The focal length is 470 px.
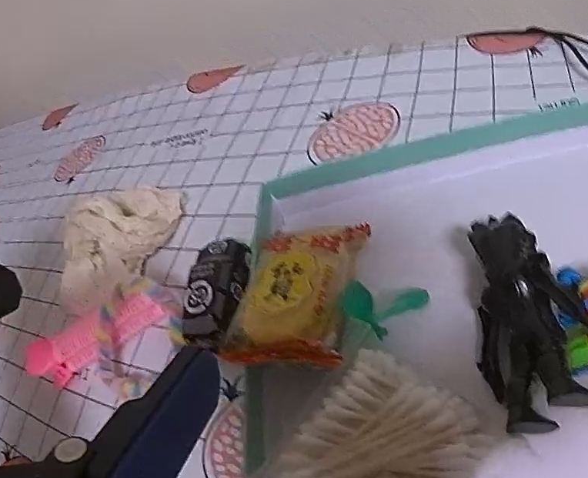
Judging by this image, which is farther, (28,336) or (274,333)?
(28,336)

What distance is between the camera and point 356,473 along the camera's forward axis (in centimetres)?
15.2

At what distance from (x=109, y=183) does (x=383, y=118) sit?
25.7 centimetres

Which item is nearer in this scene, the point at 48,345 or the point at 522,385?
the point at 522,385

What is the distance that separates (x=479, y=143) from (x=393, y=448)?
0.570 ft

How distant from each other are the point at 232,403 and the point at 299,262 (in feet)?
0.270

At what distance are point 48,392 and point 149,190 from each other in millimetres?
164

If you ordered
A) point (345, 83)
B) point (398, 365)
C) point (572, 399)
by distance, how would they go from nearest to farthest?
point (572, 399) < point (398, 365) < point (345, 83)

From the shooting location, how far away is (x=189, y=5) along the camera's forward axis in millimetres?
459

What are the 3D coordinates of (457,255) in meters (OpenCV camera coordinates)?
(0.082, 0.009, 0.230)

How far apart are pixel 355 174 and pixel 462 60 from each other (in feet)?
0.504

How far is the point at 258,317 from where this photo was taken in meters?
0.200

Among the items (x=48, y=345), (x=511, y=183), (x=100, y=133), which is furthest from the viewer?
(x=100, y=133)

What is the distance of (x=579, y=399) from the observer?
142 mm

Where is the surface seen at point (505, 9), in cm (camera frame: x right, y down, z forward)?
(18.1, -20.8, 35.8)

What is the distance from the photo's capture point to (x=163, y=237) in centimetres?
31.8

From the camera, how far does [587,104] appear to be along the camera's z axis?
220 mm

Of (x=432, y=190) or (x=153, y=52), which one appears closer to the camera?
(x=432, y=190)

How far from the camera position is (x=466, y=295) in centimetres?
21.4

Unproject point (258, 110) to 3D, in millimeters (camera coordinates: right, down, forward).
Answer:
(-33, -108, 393)

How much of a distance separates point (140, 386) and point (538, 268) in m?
0.223

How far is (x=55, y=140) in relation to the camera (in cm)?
54.9

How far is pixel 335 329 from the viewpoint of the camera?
197 millimetres
